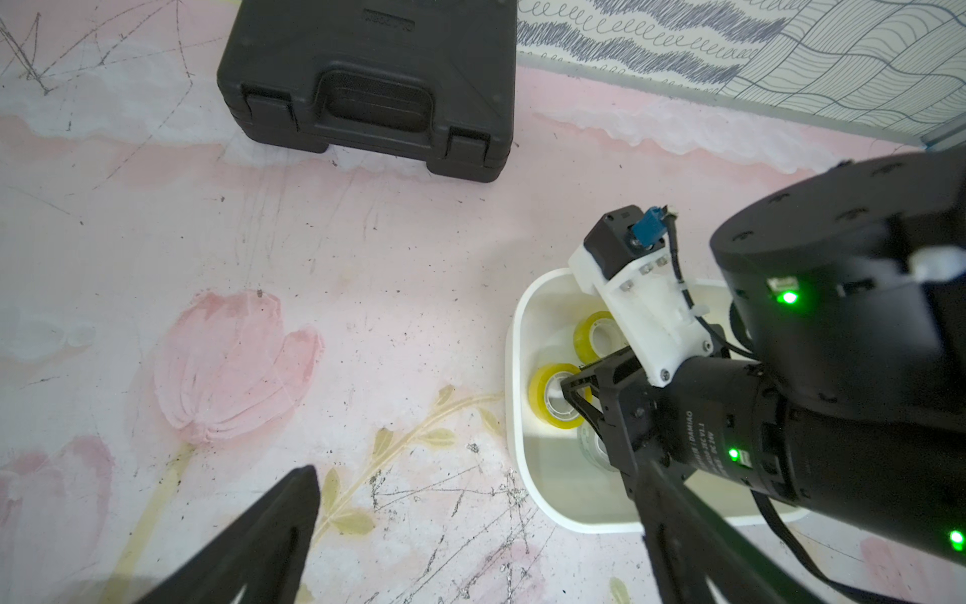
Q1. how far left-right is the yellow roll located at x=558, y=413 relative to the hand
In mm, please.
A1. That's 67 millimeters right.

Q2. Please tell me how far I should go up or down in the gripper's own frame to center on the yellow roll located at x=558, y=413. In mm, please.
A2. It's 119 millimeters down in the gripper's frame.

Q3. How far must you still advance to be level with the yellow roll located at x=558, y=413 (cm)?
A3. 14.4 centimeters more.

